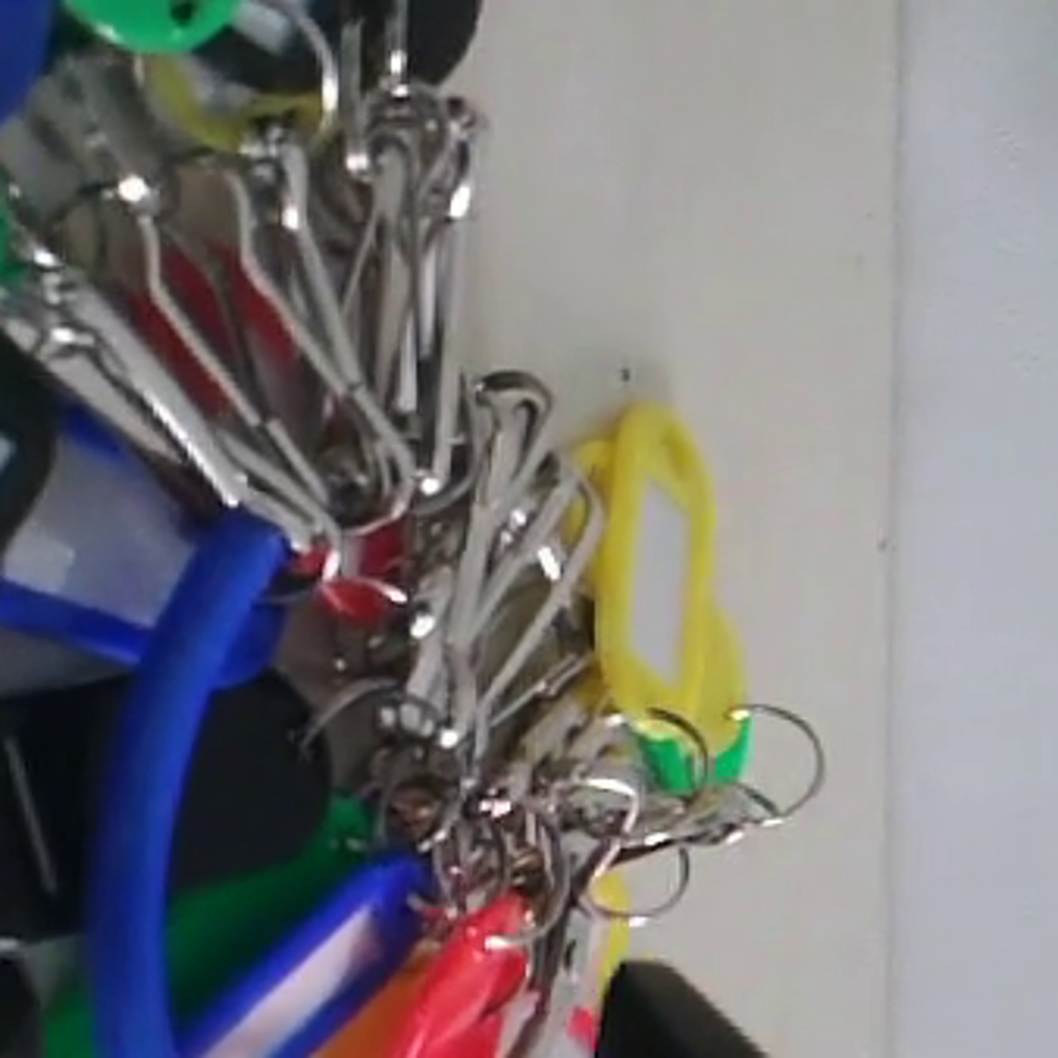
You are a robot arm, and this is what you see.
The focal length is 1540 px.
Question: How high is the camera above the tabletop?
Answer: It's 0.117 meters up.

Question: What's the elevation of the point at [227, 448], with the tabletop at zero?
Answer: Its height is 0.016 meters.

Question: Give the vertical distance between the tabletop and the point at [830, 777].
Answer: Its height is 0.000 meters.

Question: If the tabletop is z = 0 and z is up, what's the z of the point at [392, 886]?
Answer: Its height is 0.018 meters.

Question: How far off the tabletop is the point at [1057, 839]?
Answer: Its height is 0.030 meters.

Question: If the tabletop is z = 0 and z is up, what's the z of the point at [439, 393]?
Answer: It's 0.018 meters up.

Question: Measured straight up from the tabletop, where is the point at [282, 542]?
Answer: Its height is 0.017 meters.

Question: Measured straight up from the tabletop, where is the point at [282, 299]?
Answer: It's 0.016 meters up.

